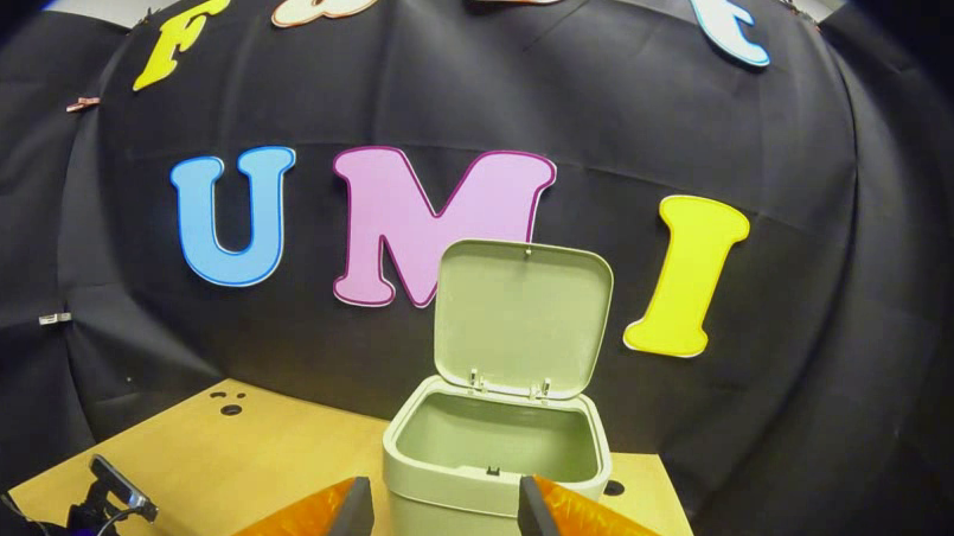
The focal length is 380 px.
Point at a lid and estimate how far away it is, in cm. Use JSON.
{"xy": [523, 291], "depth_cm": 40.1}
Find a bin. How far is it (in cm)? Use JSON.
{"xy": [497, 421], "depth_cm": 47.5}
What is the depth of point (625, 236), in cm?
51.2
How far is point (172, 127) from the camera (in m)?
0.519
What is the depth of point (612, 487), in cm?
61.8
